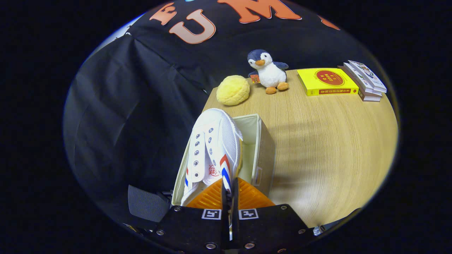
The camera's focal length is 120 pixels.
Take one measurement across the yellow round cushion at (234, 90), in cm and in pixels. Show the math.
Real size ≈ 14.5 cm
Edge pixels: (216, 90), (250, 90)
Apparent size = 250 - 216 = 34 px
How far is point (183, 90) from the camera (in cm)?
87.0
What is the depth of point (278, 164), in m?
0.304
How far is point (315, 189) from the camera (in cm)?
20.4
